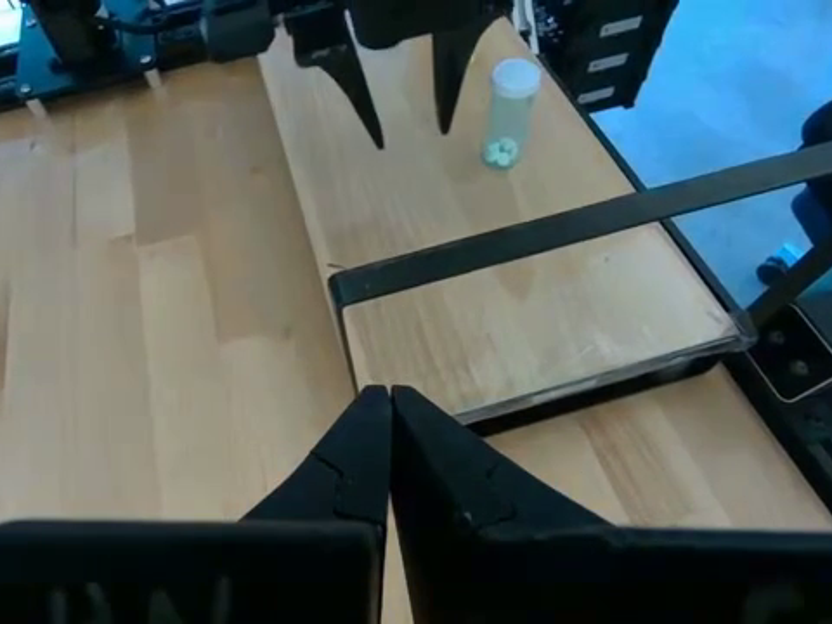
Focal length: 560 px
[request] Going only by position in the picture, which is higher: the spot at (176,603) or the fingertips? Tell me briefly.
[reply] The fingertips are higher in the picture.
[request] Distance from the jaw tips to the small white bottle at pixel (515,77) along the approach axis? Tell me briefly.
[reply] Around 0.242 m to go.
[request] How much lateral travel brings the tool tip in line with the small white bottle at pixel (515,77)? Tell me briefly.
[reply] 0.088 m to the right.
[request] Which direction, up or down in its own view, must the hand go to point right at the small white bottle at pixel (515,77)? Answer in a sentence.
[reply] The gripper should go up.
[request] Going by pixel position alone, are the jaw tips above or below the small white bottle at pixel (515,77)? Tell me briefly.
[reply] In the 2D image, the jaw tips are below the small white bottle at pixel (515,77).
